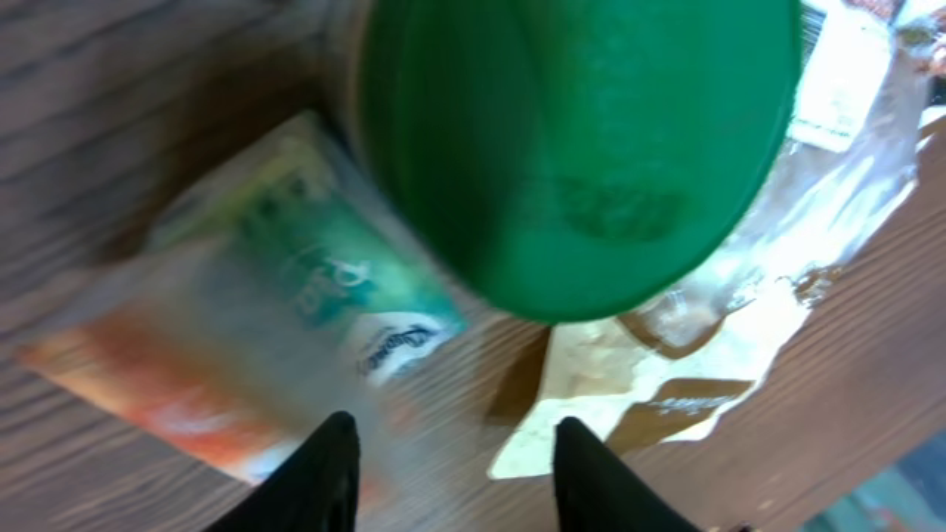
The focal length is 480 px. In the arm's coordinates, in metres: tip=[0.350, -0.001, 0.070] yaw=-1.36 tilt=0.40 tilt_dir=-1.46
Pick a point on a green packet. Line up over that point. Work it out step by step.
Green packet: at (362, 290)
Where the gripper would land: (404, 319)
Error right in the picture ≈ -0.010 m
Error up in the picture ≈ 0.010 m
Picture right, in the arm's axes = (cos(yaw), sin(yaw)) = (cos(-1.36), sin(-1.36)) = (0.209, -0.978)
Picture up, in the arm's axes = (-sin(yaw), cos(yaw)) = (0.978, 0.209)
Move = error right × picture right + error up × picture up = -0.010 × (0.209, -0.978) + 0.010 × (0.978, 0.209) = (0.008, 0.012) m
Target = tip + move = (0.350, -0.001) + (0.008, 0.012) = (0.358, 0.011) m
Distance to move = √(0.008² + 0.012²) = 0.014 m
Already lined up (within 0.02 m)? 0.014 < 0.02, so yes
